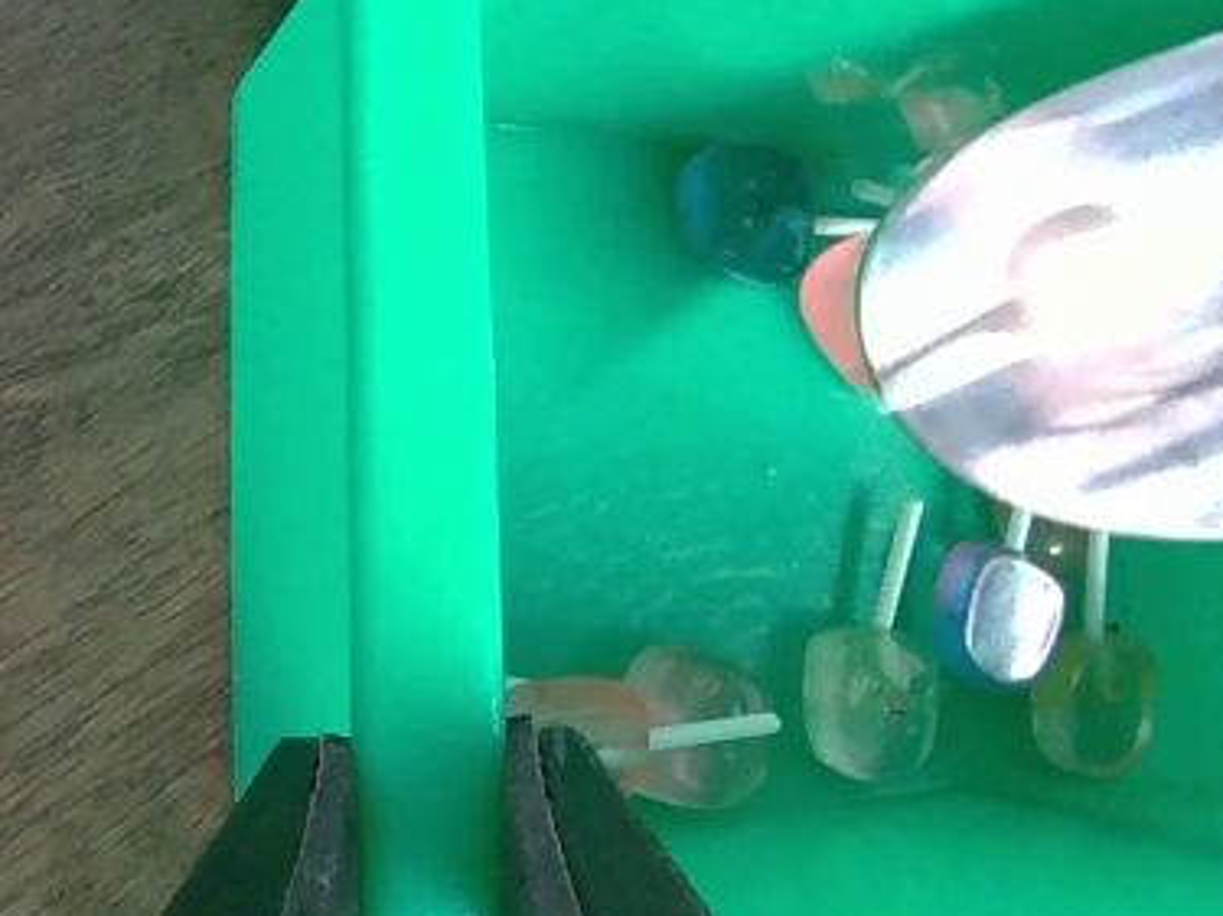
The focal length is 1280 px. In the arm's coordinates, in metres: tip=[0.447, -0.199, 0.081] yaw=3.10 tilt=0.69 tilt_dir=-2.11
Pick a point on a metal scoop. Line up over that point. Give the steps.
Metal scoop: at (1162, 308)
Spot straight below the gripper: (432, 808)
Offset right in the picture: about 0.088 m
Offset up in the picture: about 0.045 m
Picture right, in the arm's axes = (cos(yaw), sin(yaw)) = (cos(3.10), sin(3.10)) = (-0.999, 0.042)
Picture up, in the arm's axes = (-sin(yaw), cos(yaw)) = (-0.042, -0.999)
Move = offset right * picture right + offset up * picture up = 0.088 * (-0.999, 0.042) + 0.045 * (-0.042, -0.999) = (-0.090, -0.041) m
New position = tip + move = (0.447, -0.199) + (-0.090, -0.041) = (0.357, -0.240) m
Length of the move = sqrt((-0.090)^2 + (-0.041)^2) = 0.099 m
Already lined up (within 0.02 m)? 0.099 >= 0.02, so no
